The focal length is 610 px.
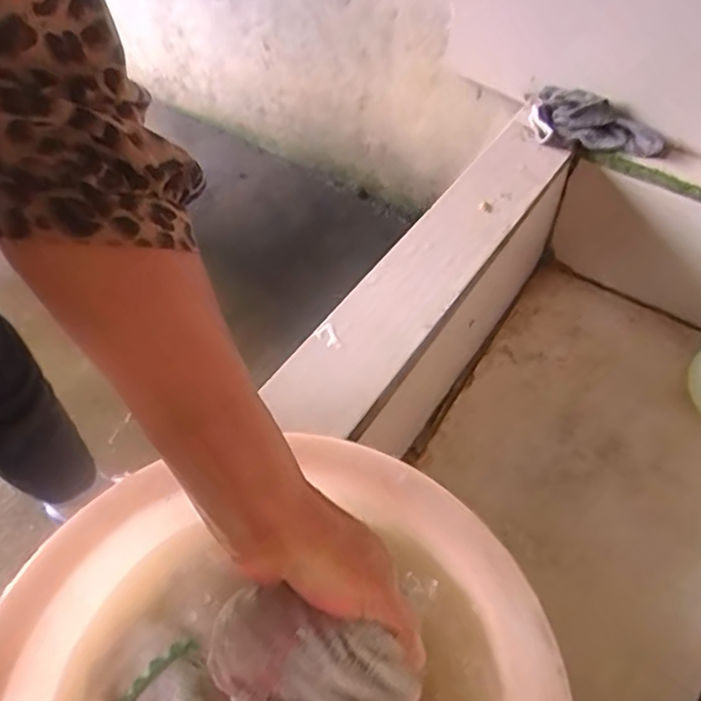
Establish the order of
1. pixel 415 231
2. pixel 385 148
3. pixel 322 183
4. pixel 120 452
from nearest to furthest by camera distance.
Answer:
pixel 415 231 → pixel 120 452 → pixel 385 148 → pixel 322 183

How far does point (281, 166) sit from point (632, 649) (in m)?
1.096

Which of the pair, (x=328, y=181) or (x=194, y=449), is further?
(x=328, y=181)

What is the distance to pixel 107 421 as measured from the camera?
102.1 cm

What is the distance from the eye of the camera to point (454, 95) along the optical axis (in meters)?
0.995

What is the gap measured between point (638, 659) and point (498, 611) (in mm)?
410

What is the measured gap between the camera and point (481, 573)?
420 millimetres

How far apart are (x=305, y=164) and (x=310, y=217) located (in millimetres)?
145

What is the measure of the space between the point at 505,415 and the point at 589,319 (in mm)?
263

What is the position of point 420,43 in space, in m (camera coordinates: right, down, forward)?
(0.115, -0.502, 0.990)

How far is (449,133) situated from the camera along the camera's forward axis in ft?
3.426

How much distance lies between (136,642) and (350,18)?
3.233 feet

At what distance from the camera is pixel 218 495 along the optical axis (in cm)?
30.8

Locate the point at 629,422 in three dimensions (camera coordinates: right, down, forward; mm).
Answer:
(390, 101, 845)

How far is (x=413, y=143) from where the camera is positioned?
3.633ft

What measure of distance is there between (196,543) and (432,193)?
869 mm

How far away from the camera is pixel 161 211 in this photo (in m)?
0.290

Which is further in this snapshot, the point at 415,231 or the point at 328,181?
the point at 328,181

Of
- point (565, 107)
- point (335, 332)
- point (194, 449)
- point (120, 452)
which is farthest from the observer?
point (120, 452)

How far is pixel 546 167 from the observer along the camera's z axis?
819mm

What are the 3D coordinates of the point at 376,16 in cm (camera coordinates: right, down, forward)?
(4.3, -55.3, 100.1)

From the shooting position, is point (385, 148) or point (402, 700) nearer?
point (402, 700)

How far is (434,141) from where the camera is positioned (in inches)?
42.34
